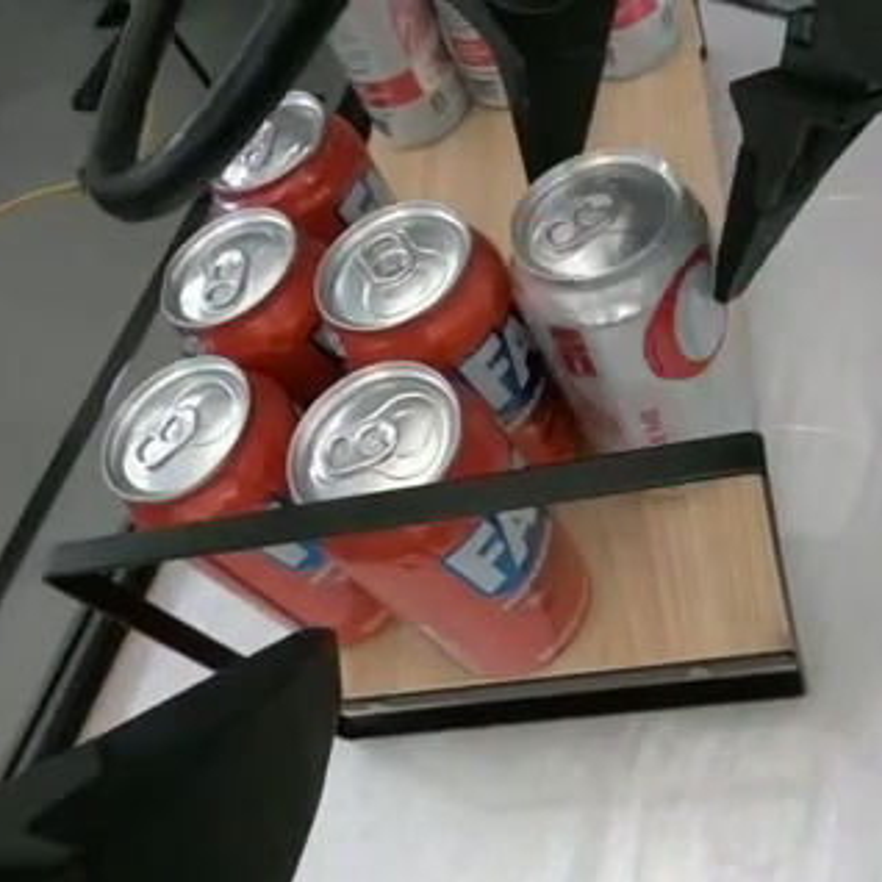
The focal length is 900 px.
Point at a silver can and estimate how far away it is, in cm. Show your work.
Position in the image: (384, 40)
Edge pixels: (356, 87), (445, 49)
Apparent size = √((445 - 356)² + (87 - 49)²) = 97 px
Physical size ≈ 5.2 cm
Distance = focal length · physical size / apparent size = 900 · 5.2 / 97 = 48.2 cm
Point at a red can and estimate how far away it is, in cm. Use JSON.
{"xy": [201, 431], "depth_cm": 27.7}
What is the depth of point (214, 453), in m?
0.269
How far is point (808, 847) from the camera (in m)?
0.321
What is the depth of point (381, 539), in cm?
23.4
